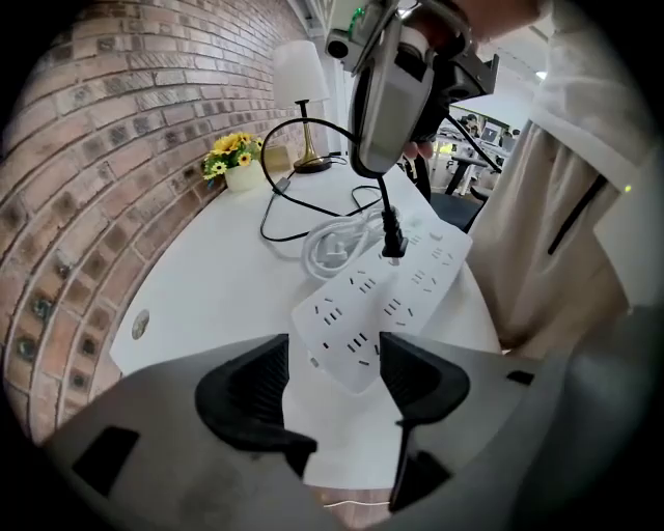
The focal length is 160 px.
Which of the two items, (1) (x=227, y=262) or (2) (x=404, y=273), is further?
(1) (x=227, y=262)

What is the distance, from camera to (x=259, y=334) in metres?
0.147

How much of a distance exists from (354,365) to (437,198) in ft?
3.634

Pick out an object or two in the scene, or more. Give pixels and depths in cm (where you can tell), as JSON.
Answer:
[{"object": "power strip", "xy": [384, 295], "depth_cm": 13.1}, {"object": "plug", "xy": [394, 244]}]

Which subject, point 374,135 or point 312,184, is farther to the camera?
point 312,184

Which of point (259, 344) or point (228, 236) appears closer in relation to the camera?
point (259, 344)

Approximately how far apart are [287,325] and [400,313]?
0.111 m

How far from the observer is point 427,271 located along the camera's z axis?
13.9 cm

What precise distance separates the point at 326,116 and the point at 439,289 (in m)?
3.814

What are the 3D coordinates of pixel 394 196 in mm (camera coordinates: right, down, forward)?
(133, -137, 312)

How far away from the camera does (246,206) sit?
346 millimetres

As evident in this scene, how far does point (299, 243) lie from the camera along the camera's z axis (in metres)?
0.236

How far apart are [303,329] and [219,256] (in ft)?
0.707

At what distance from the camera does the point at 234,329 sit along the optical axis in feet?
0.496

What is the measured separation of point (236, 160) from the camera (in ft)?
1.141

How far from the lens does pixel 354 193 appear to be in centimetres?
33.0

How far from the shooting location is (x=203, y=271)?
215mm

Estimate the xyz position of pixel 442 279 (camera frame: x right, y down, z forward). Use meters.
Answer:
(0.105, 0.019, 0.132)
